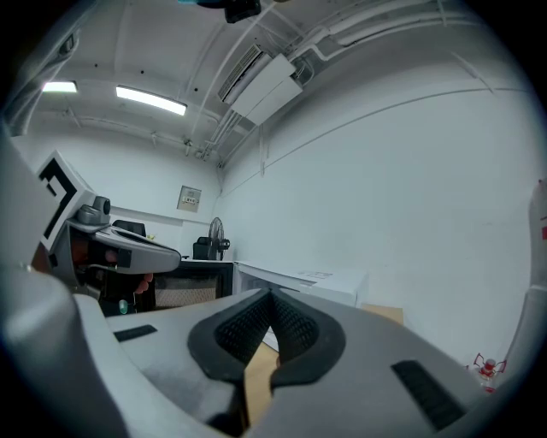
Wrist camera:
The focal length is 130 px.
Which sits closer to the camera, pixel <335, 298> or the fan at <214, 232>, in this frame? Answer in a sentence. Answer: Between pixel <335, 298> and the fan at <214, 232>, the one that comes first in depth is pixel <335, 298>.
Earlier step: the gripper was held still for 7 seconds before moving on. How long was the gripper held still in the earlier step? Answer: It was held still for 7 seconds.
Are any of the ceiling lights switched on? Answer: Yes, they are on.
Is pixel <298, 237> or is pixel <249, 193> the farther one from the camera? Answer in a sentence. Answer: Given pixel <298, 237> and pixel <249, 193>, the farther one from the lens is pixel <249, 193>.
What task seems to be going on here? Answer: A gripper seems to be in use in a room, but the exact task isn't clear from this view.
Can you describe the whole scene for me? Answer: This is a wide fisheye view of an indoor room with pale walls, pipes along the ceiling and bright strip lights. Pale gripper parts with dark, textured jaws fill the lower part of the view. Various items stand along the wall, and part of another device with a black-and-white marker is on the left.
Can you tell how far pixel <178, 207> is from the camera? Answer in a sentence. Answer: The depth of pixel <178, 207> is 2.33m.
